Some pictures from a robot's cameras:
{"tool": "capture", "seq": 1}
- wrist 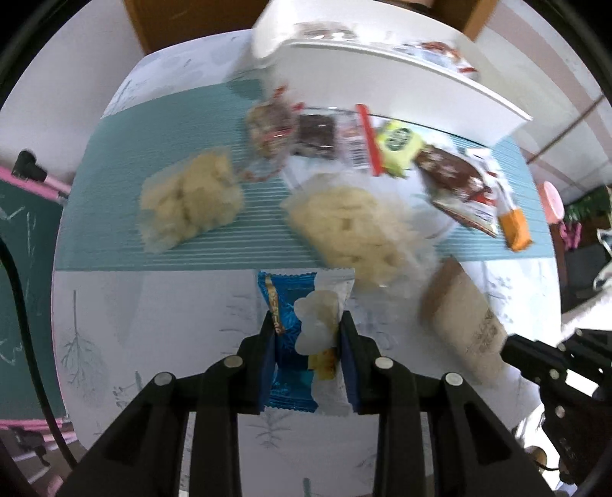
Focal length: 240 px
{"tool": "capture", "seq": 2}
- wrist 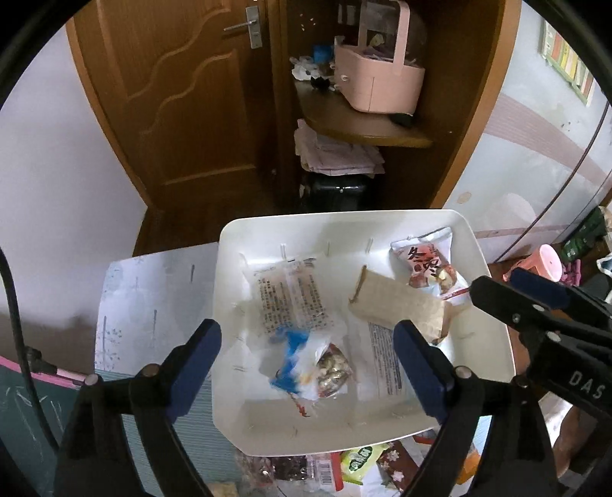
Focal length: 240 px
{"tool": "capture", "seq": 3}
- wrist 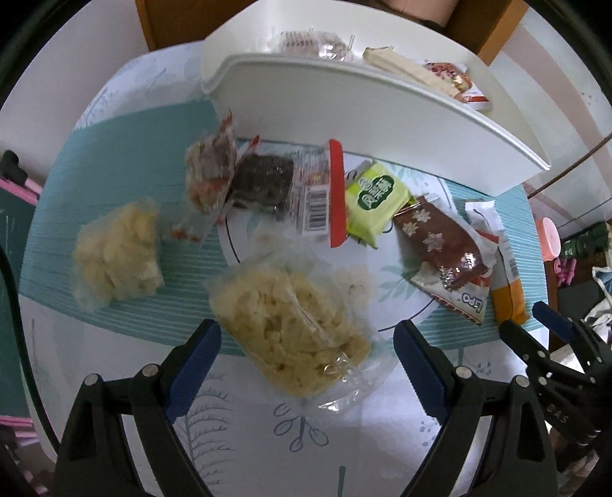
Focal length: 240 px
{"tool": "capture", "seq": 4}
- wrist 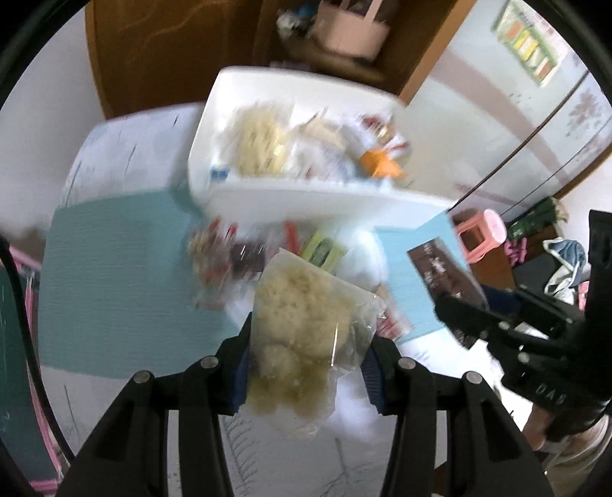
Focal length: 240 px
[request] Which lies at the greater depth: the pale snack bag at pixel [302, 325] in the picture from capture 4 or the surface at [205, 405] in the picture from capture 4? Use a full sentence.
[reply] When the pale snack bag at pixel [302, 325] in the picture from capture 4 and the surface at [205, 405] in the picture from capture 4 are compared by camera distance, the farther is the pale snack bag at pixel [302, 325] in the picture from capture 4.
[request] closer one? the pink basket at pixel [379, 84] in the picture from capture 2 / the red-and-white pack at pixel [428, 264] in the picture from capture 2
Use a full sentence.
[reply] When the pink basket at pixel [379, 84] in the picture from capture 2 and the red-and-white pack at pixel [428, 264] in the picture from capture 2 are compared by distance to the camera, the closer is the red-and-white pack.
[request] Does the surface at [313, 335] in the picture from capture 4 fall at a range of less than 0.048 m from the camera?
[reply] no
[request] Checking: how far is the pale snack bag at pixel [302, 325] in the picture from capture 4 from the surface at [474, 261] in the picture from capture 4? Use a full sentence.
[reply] The straight-line distance between the pale snack bag at pixel [302, 325] in the picture from capture 4 and the surface at [474, 261] in the picture from capture 4 is 1.511 m.
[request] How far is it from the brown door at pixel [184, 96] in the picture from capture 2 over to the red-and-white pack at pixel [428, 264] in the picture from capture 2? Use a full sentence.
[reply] The segment joining the brown door at pixel [184, 96] in the picture from capture 2 and the red-and-white pack at pixel [428, 264] in the picture from capture 2 has a length of 1.039 m.
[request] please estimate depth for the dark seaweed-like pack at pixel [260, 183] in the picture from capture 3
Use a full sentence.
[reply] The distance from the camera to the dark seaweed-like pack at pixel [260, 183] in the picture from capture 3 is 0.150 m.
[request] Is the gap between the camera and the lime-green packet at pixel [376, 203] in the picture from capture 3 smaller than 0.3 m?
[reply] yes
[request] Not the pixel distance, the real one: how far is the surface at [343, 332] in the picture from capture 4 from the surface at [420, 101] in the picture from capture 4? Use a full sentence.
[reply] The actual distance between the surface at [343, 332] in the picture from capture 4 and the surface at [420, 101] in the picture from capture 4 is close to 0.737 m.
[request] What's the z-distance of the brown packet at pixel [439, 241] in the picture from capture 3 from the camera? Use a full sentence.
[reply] The scene depth at the brown packet at pixel [439, 241] in the picture from capture 3 is 0.142 m.
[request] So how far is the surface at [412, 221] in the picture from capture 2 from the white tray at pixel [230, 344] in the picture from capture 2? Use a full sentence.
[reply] The straight-line distance between the surface at [412, 221] in the picture from capture 2 and the white tray at pixel [230, 344] in the picture from capture 2 is 0.260 m.
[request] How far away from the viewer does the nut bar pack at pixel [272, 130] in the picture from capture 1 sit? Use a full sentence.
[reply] The depth of the nut bar pack at pixel [272, 130] in the picture from capture 1 is 0.178 m.
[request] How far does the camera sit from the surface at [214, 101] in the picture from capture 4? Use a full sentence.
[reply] The surface at [214, 101] in the picture from capture 4 has a depth from the camera of 0.230 m.
